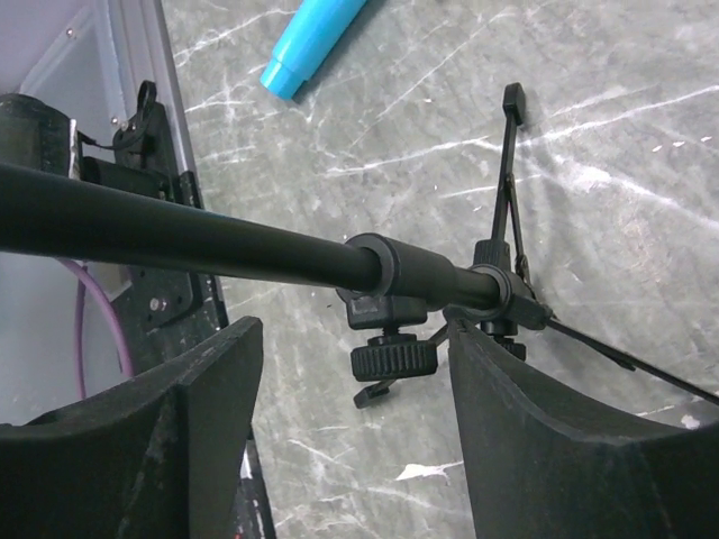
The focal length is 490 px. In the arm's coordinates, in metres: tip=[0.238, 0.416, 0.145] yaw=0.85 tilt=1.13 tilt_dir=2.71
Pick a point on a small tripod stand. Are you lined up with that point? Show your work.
Small tripod stand: at (384, 311)
Spot straight below the gripper: (492, 339)
Error right in the picture ≈ 0.021 m, after correcting for the viewing angle (in raw pixels, the point is left of the landing spot)
Error up in the picture ≈ 0.003 m
Picture right, in the arm's axes = (cos(yaw), sin(yaw)) = (cos(0.85), sin(0.85)) = (0.660, 0.751)
Picture up, in the arm's axes = (-sin(yaw), cos(yaw)) = (-0.751, 0.660)
Move = error right * picture right + error up * picture up = 0.021 * (0.660, 0.751) + 0.003 * (-0.751, 0.660) = (0.012, 0.018) m
Goal = tip + move = (0.238, 0.416) + (0.012, 0.018) = (0.250, 0.434) m
Length of the move = sqrt(0.012^2 + 0.018^2) = 0.022 m
Lined up (within 0.02 m)? 0.022 >= 0.02, so no
